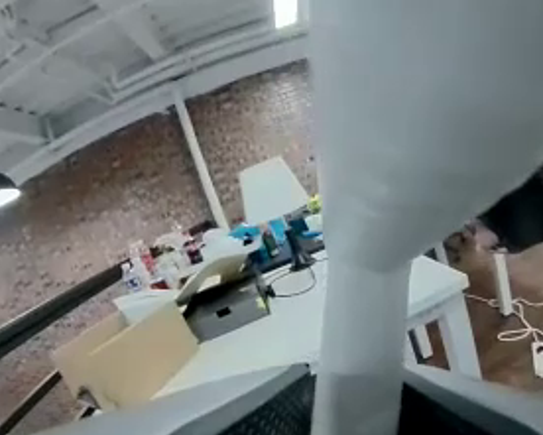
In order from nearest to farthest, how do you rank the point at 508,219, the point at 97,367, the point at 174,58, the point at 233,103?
1. the point at 508,219
2. the point at 97,367
3. the point at 174,58
4. the point at 233,103

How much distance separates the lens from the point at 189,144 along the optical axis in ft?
10.962

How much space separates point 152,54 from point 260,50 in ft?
4.068

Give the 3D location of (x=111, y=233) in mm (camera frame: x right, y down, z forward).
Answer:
(-1982, 184, 3592)

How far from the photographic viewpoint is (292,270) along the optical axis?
38.05 inches

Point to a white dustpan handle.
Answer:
(343, 378)

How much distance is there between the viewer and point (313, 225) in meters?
1.445

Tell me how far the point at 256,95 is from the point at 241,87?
0.210 metres

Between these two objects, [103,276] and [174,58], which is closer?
[103,276]

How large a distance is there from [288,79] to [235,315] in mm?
3273

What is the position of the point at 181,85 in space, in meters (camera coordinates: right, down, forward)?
(-1.086, -1.530, 3.379)

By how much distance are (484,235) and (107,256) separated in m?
4.125

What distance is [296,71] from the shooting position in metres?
3.356

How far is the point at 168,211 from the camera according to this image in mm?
3538

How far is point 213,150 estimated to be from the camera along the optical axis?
3477mm

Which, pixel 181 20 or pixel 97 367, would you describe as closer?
pixel 97 367

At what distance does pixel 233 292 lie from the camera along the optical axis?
0.765 metres

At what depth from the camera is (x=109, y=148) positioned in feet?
11.539
